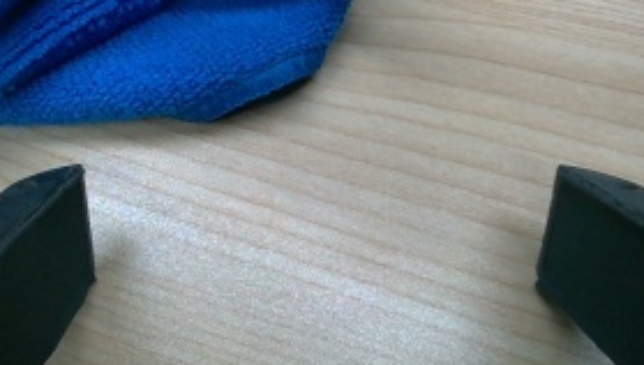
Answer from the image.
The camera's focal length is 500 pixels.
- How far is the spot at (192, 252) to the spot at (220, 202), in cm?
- 1.2 cm
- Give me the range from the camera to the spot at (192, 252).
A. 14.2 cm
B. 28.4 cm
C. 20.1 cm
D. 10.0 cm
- D.
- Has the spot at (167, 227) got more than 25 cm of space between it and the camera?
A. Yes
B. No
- B.
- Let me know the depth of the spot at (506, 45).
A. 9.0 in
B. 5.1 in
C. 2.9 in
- B.
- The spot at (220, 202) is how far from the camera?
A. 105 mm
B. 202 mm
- A.
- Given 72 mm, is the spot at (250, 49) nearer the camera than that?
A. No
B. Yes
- A.
